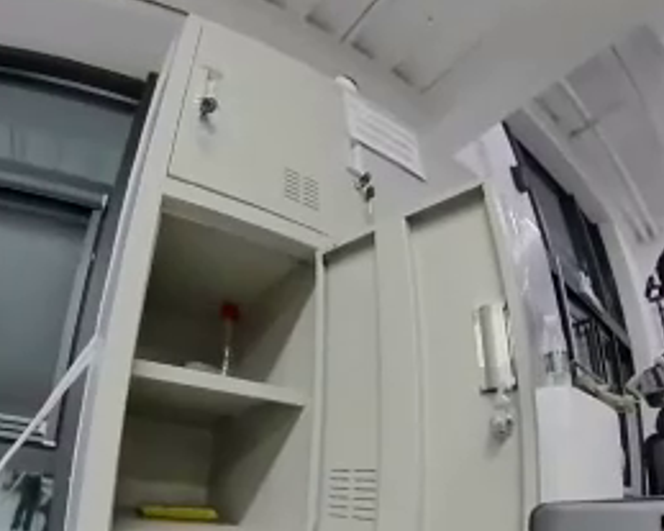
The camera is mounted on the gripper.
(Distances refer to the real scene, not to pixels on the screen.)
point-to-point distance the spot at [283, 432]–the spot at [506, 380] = 329 mm
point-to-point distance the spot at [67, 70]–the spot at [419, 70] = 1622 mm
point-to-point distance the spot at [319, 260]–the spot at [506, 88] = 1679 mm
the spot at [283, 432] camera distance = 545 mm
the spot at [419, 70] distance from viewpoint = 2045 mm
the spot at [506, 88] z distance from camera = 1824 mm
